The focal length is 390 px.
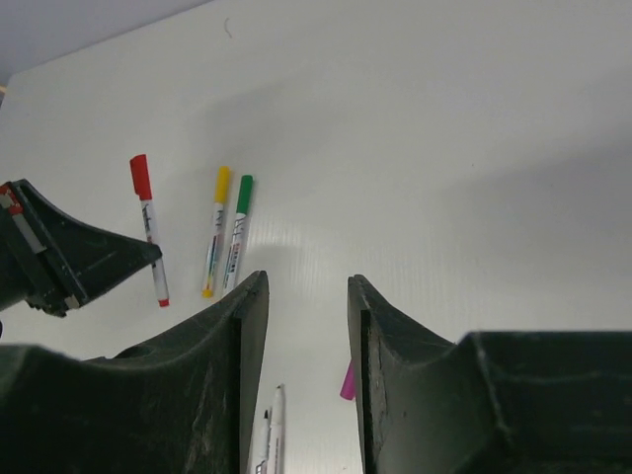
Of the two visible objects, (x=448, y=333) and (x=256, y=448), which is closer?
(x=448, y=333)

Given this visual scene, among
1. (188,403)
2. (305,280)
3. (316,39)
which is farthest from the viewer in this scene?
(316,39)

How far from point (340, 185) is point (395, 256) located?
0.289 feet

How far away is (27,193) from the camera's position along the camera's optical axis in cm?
26.9

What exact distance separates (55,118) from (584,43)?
685 mm

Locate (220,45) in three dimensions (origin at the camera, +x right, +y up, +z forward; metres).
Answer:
(-0.130, 0.239, 0.489)

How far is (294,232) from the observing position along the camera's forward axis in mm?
373

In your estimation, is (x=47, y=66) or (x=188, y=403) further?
(x=47, y=66)

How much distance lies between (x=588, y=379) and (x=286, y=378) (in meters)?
0.327

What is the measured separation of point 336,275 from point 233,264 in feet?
0.352

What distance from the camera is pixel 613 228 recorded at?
272 millimetres

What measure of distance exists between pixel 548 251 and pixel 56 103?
0.703 m

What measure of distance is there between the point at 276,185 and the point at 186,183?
0.121 metres

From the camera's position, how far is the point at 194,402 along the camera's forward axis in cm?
6.4

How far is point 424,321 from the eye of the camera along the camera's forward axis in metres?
0.305

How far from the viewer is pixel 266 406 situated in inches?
13.20

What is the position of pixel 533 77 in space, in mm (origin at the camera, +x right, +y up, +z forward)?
(177, 132, 324)

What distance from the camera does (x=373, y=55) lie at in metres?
0.394

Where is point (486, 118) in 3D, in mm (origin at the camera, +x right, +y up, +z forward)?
(139, 98, 330)

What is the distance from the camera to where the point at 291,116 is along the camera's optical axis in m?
0.413

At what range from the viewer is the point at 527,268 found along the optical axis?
0.287m

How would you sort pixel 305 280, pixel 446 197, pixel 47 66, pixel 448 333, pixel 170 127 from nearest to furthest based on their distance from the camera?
pixel 448 333
pixel 446 197
pixel 305 280
pixel 170 127
pixel 47 66

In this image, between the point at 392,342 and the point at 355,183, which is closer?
the point at 392,342
